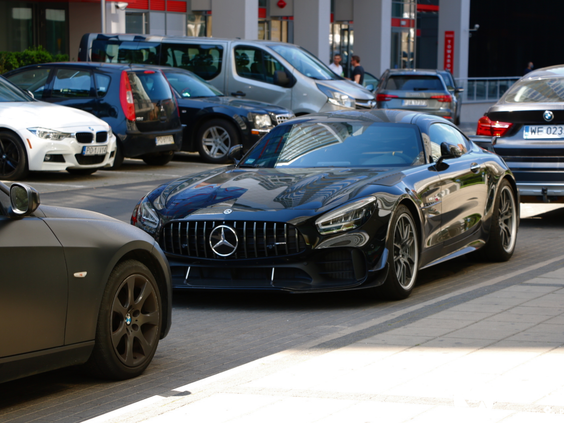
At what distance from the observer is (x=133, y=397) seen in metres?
4.55

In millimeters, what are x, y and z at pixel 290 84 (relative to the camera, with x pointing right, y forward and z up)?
(192, 20327, 2744)

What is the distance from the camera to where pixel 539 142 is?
10.4 m

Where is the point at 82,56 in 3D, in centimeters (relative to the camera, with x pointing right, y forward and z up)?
(-438, 2075, 341)

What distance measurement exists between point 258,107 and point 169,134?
2084 millimetres

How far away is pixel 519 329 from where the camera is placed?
229 inches

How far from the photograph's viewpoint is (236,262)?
6.49 m

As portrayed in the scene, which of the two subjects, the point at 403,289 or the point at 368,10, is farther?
the point at 368,10

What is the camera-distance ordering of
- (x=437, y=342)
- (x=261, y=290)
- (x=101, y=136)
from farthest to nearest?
1. (x=101, y=136)
2. (x=261, y=290)
3. (x=437, y=342)

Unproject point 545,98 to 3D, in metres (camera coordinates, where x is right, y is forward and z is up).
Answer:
(2.96, 10.53, 1.26)

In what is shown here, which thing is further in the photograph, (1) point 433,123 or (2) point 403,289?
(1) point 433,123

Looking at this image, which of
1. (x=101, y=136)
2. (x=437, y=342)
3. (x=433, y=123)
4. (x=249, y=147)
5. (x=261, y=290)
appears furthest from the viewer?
(x=249, y=147)

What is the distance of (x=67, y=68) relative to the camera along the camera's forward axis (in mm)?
16239

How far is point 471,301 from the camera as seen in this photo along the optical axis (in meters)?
6.75

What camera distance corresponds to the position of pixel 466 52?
48438 millimetres

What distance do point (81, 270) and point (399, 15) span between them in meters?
46.7

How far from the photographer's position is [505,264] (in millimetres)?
8520

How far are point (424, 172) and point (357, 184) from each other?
0.80 meters

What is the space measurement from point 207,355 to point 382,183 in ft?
6.86

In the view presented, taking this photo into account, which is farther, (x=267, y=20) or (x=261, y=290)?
(x=267, y=20)

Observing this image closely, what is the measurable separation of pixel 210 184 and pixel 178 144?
956 centimetres

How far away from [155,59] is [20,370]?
1723cm

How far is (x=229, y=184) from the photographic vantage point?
7143 millimetres
